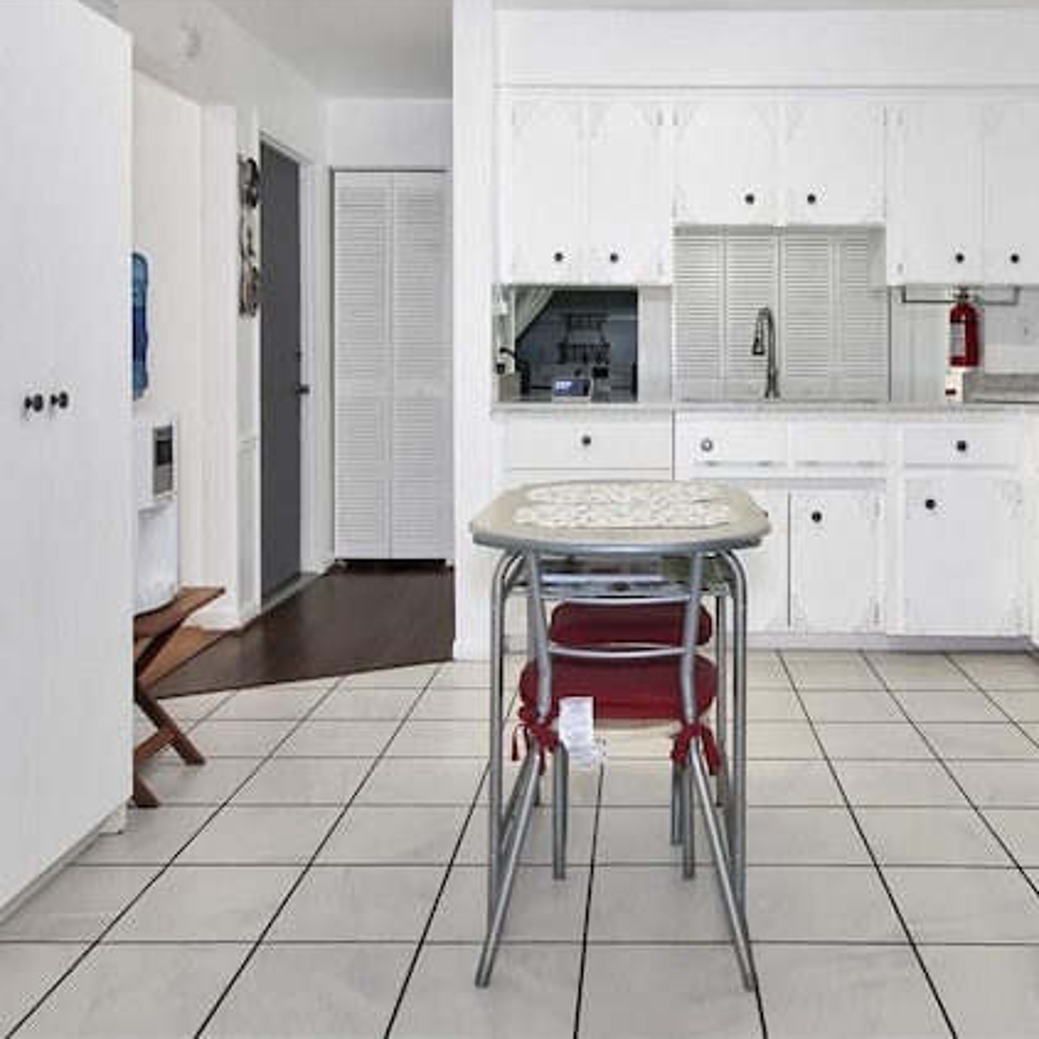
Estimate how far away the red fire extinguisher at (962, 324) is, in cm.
494.1
